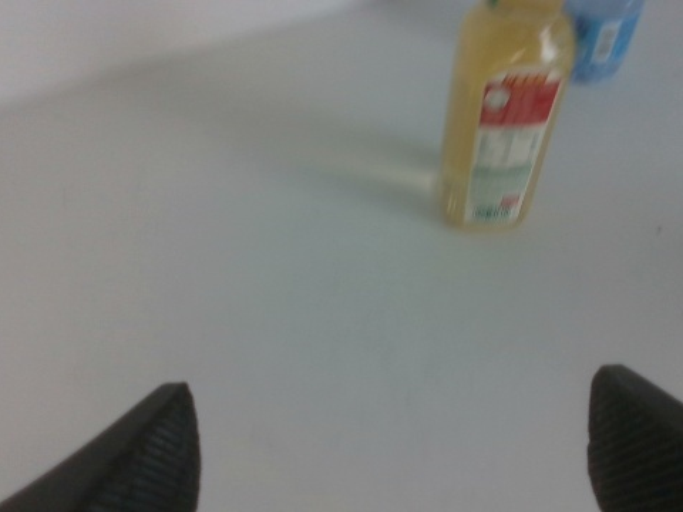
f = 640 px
Estimate the straight-line distance from the gripper tips to the yellow bottle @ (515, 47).
A: 26 centimetres
B: 48 centimetres
A

